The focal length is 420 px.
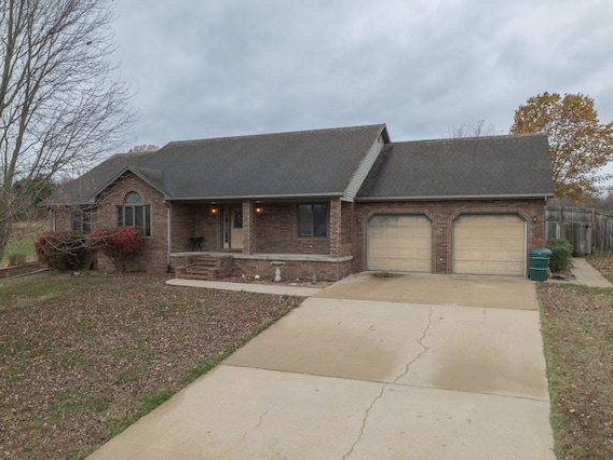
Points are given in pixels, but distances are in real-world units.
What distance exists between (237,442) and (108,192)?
44.9 ft

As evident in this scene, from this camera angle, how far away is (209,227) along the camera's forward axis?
16.3 m

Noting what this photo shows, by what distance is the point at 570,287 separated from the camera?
10.8m

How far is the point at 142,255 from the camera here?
15532 mm

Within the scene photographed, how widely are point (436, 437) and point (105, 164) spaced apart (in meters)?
20.9

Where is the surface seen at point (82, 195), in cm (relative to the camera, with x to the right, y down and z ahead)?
(-887, -135, 1655)

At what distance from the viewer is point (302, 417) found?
4.71 meters

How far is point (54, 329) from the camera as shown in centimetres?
839

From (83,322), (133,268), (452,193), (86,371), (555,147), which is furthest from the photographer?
(555,147)

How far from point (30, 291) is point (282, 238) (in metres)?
7.98

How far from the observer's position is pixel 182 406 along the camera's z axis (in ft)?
16.8

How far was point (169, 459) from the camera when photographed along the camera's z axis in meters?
4.01

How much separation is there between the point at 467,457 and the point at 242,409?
252cm

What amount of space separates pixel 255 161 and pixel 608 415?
1376cm

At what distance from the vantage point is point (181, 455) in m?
4.08

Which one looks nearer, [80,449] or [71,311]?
[80,449]

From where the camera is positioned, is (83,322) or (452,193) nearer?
(83,322)

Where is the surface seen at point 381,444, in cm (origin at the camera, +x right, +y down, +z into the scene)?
(74, 212, 411)

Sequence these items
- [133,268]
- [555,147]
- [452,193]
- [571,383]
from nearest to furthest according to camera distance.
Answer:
[571,383] → [452,193] → [133,268] → [555,147]

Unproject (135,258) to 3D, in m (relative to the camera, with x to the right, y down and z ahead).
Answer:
(-6.40, 1.07, 15.62)

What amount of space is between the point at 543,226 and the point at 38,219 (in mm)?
13378

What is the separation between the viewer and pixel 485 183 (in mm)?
13119
